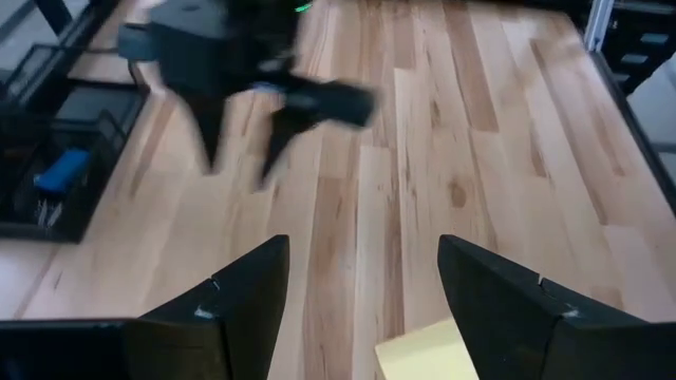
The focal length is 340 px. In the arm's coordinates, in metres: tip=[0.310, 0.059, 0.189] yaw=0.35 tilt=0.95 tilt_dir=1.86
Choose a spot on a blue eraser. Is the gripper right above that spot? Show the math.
Blue eraser: pixel (63, 170)
Going straight down, the gripper lands at: (334, 357)
Offset right in the picture ≈ -0.245 m
Offset up in the picture ≈ 0.140 m
Picture right, in the arm's axes = (cos(yaw), sin(yaw)) = (cos(0.35), sin(0.35)) = (0.939, 0.343)
Picture up, in the arm's axes = (-sin(yaw), cos(yaw)) = (-0.343, 0.939)
Move = offset right × picture right + offset up × picture up = -0.245 × (0.939, 0.343) + 0.140 × (-0.343, 0.939) = (-0.278, 0.047) m
New position = tip + move = (0.310, 0.059) + (-0.278, 0.047) = (0.032, 0.106) m
Length of the move = √((-0.278)² + 0.047²) = 0.282 m
Lined up (within 0.02 m)? 0.282 ≥ 0.02, so no
